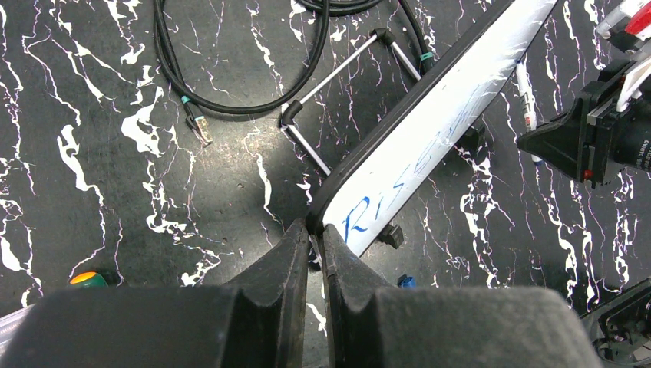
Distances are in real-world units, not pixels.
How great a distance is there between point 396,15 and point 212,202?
0.276 m

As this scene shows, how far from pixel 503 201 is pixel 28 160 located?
0.476 m

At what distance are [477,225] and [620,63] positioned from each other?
7.89 inches

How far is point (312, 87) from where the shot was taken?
0.323m

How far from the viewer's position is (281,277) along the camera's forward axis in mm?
83

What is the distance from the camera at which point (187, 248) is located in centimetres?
28.4

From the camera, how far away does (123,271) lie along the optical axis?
0.877 feet

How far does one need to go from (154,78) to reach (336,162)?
17.8 cm

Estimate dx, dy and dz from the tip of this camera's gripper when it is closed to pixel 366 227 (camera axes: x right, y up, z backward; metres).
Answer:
(0.035, -0.010, -0.079)

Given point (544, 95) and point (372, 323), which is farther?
point (544, 95)

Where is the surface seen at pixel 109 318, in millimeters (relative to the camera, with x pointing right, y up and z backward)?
(-20, -13, -31)

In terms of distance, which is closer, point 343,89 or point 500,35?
point 500,35

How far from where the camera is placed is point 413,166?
222 mm

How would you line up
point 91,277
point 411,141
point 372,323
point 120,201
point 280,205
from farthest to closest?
point 280,205, point 120,201, point 91,277, point 411,141, point 372,323

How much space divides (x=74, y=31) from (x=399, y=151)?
0.271m

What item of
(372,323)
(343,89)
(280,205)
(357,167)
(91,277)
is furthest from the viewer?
(343,89)

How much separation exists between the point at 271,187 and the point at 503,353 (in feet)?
0.942

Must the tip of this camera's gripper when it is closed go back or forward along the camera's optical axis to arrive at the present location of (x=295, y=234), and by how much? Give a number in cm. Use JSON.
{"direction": "back", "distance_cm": 2.7}

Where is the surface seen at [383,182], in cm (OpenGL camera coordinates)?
(3.5, 0.2, -18.2)

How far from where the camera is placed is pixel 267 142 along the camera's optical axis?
0.309m

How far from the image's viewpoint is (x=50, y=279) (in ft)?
0.823

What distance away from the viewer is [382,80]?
35.0 cm

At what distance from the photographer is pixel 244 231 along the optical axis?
0.987ft

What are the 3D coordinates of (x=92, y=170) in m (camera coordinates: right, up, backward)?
(-0.180, 0.013, -0.261)

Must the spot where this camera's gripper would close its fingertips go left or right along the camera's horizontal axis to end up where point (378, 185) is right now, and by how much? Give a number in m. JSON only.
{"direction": "right", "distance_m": 0.033}

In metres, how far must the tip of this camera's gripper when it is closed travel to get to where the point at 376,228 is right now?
0.130

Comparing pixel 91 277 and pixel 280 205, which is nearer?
pixel 91 277
